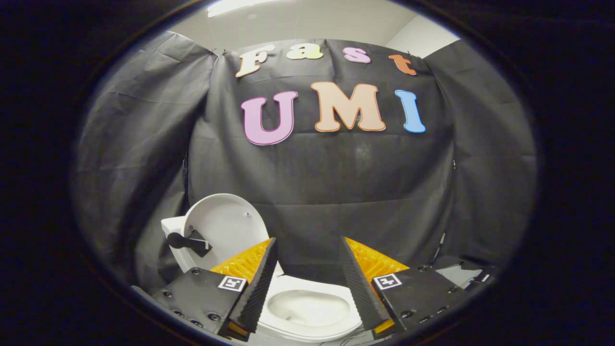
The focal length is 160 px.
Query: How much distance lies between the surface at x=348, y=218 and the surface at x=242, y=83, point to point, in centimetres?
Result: Around 103.5 centimetres, point to point.
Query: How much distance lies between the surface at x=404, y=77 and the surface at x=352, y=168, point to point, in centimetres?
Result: Around 79.7 centimetres, point to point.
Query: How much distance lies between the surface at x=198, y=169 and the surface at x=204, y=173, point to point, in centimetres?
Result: Around 5.0 centimetres, point to point.
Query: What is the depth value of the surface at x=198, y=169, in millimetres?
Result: I'd estimate 690 millimetres.
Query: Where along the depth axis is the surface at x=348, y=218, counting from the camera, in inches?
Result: 28.3 inches or so.
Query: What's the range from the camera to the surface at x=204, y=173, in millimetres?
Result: Close to 697 millimetres.
